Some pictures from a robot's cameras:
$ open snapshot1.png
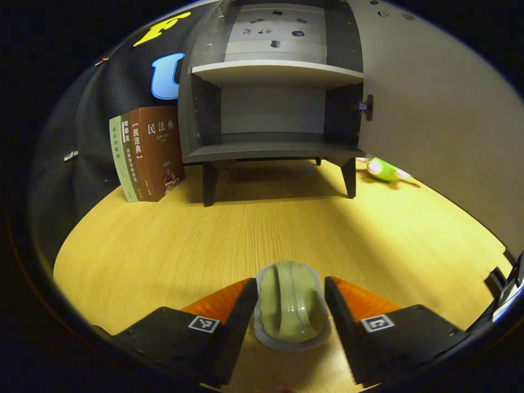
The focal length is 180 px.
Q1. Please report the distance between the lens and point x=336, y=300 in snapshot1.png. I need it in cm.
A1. 9.2

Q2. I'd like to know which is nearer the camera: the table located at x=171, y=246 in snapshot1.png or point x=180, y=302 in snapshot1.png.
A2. point x=180, y=302 in snapshot1.png

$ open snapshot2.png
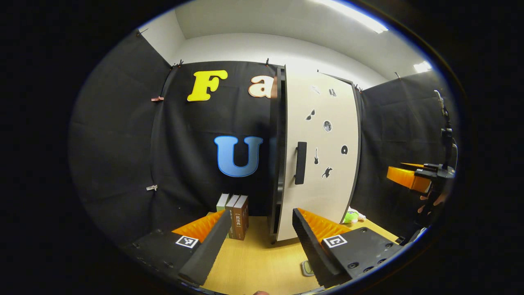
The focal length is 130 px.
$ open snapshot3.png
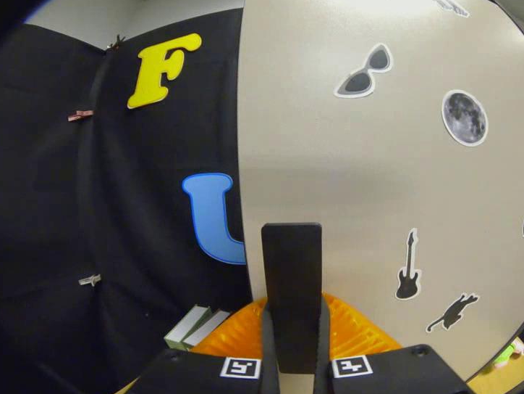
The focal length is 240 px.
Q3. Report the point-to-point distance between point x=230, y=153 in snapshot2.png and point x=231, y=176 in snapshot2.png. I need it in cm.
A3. 18.7

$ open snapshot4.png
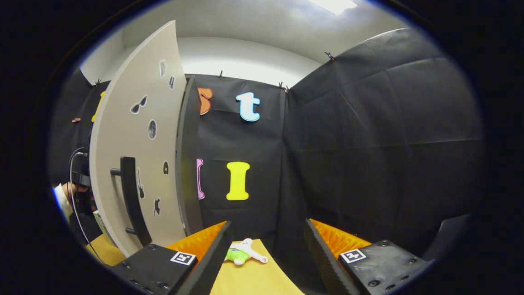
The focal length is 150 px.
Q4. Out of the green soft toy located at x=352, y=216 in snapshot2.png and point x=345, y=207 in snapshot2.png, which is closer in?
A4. point x=345, y=207 in snapshot2.png

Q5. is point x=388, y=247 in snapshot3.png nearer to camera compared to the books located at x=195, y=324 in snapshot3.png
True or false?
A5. True

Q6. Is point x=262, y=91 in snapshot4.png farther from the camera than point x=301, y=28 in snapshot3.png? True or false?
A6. True

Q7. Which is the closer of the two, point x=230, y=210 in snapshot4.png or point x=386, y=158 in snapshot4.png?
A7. point x=386, y=158 in snapshot4.png

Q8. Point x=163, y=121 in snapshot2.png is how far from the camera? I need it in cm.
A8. 71.9

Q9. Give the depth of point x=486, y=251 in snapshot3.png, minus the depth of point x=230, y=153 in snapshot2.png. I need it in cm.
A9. -75.9

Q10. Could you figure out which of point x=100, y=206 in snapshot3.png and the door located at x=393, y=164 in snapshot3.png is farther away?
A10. point x=100, y=206 in snapshot3.png

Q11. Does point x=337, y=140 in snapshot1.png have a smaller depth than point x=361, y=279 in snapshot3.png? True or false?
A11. False

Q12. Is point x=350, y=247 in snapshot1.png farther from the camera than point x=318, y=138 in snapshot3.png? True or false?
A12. True

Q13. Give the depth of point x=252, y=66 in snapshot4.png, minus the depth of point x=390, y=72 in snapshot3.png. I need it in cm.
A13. 102.9

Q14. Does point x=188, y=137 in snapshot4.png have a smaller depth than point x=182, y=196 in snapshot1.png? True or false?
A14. False

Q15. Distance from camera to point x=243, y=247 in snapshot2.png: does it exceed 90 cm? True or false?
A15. False

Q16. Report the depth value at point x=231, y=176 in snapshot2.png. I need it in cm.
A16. 87.2

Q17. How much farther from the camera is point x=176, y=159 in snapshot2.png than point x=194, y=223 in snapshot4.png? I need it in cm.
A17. 27.8

